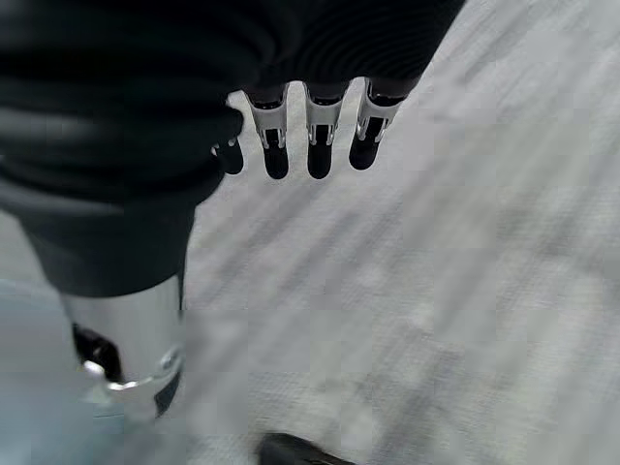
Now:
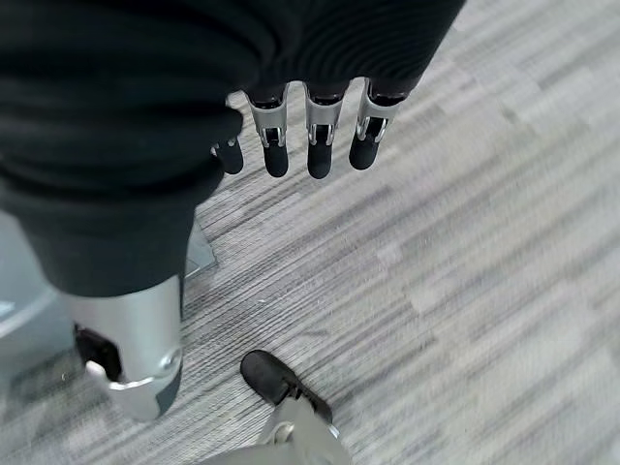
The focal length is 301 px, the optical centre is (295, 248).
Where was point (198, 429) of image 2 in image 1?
out of view
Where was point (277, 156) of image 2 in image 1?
on the gripper
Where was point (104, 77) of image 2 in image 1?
on the gripper
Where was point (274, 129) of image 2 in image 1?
on the gripper
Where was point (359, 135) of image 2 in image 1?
on the gripper
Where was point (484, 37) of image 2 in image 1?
hidden
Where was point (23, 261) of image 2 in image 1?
out of view
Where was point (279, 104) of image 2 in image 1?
on the gripper
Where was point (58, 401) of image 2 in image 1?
out of view
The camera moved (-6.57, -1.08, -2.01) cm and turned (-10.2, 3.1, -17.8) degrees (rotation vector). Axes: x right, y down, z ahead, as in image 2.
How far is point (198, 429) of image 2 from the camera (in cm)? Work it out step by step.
Match in image 1: out of view, so can't triangulate
Estimated depth: about 50.6 cm
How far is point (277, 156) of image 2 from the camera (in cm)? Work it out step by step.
Match in image 1: it moves with the camera, so can't triangulate
Estimated depth: about 18.4 cm
